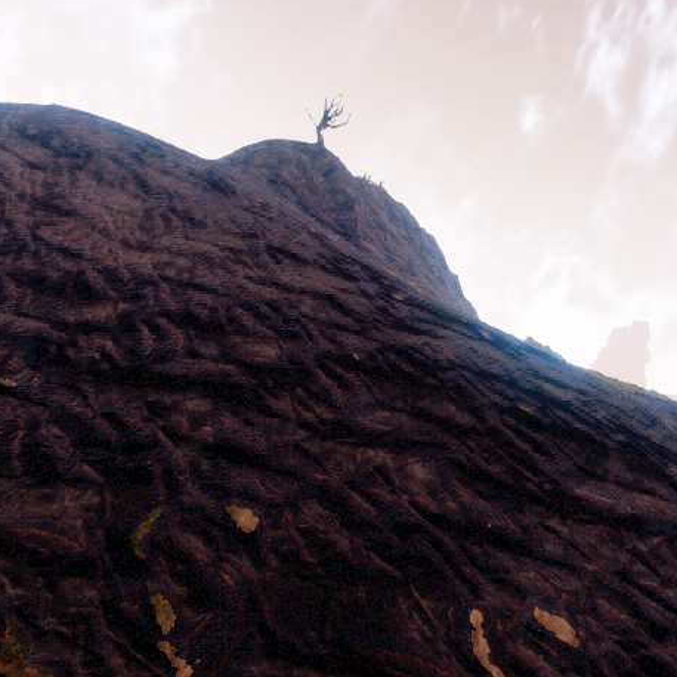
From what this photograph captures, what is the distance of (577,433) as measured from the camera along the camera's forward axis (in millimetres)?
7579

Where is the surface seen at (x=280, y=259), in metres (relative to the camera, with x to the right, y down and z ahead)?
(-1.43, -1.96, 11.64)

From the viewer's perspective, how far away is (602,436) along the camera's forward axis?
773cm

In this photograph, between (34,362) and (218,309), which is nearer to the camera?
(34,362)

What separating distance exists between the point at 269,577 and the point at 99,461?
225cm

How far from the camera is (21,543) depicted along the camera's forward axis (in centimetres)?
392

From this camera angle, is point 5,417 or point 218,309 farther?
point 218,309

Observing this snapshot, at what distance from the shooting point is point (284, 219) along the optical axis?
596 inches

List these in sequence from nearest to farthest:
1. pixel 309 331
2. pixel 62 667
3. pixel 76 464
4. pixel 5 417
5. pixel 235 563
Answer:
pixel 62 667
pixel 235 563
pixel 76 464
pixel 5 417
pixel 309 331

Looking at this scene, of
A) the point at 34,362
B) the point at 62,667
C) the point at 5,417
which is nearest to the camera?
the point at 62,667

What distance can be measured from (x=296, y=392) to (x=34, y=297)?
5071mm

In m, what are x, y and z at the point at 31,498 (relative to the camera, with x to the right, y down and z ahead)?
(-2.77, 1.44, 4.39)

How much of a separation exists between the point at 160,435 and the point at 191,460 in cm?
60

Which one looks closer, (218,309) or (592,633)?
(592,633)

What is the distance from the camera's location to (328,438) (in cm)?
615

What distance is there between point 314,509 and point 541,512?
2.80 m

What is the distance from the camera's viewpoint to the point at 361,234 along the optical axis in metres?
25.2

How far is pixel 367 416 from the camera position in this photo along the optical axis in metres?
6.75

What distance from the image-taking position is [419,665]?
3626 millimetres

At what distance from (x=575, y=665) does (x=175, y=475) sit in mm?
4028

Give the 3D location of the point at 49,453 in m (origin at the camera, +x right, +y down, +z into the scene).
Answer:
(-2.98, 1.18, 4.99)

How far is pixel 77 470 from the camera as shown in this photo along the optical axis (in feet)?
15.9

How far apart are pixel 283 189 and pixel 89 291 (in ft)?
55.3
